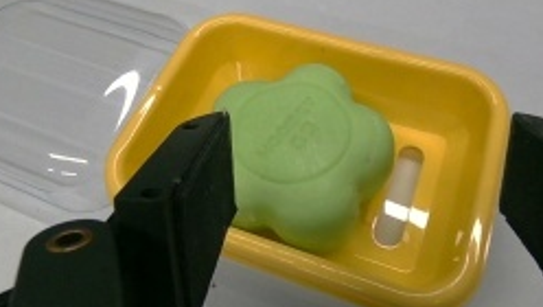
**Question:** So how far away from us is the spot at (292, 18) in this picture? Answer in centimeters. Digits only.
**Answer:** 24.0

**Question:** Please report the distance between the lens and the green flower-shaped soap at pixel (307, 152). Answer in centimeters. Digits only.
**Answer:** 15.0

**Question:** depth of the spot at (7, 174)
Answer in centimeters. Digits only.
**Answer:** 21.9

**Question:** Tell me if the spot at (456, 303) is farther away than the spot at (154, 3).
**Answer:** no

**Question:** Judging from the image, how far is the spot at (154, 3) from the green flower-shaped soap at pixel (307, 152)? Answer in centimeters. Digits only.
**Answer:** 15.4

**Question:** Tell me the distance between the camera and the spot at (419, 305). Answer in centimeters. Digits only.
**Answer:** 13.4

